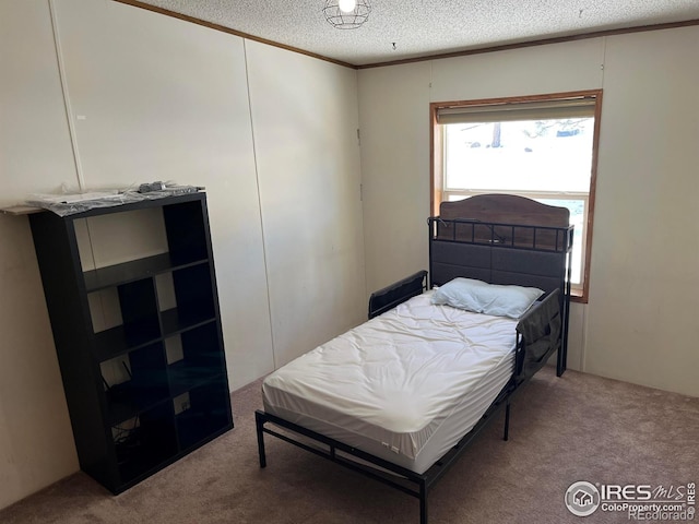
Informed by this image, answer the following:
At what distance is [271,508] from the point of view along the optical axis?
94.0 inches

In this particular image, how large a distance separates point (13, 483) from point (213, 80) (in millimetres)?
2510

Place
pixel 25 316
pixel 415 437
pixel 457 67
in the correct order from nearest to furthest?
pixel 415 437 → pixel 25 316 → pixel 457 67

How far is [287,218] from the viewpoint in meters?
3.78

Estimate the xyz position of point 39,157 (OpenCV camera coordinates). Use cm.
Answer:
(-150, -50, 234)

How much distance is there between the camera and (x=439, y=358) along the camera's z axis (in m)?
2.65

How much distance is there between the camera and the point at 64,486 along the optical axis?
2.58 metres

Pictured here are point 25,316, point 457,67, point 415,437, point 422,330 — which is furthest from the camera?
point 457,67

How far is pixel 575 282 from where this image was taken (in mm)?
3754

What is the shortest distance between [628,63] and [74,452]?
4.10m

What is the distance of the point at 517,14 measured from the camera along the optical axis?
2.82 metres

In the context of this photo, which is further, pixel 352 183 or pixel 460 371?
pixel 352 183

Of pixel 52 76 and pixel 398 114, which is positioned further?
pixel 398 114

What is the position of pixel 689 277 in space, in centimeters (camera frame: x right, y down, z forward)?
(222, 10, 315)

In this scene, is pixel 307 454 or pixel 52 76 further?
pixel 307 454

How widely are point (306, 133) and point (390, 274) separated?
152cm

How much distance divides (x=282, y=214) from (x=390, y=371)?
5.54 feet

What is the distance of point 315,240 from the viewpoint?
4062mm

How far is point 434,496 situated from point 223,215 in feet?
6.97

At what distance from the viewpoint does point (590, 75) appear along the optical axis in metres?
3.28

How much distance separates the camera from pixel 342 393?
2340 mm

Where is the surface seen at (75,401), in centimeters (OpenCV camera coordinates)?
(-144, 73, 254)

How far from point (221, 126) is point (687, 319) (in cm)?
333
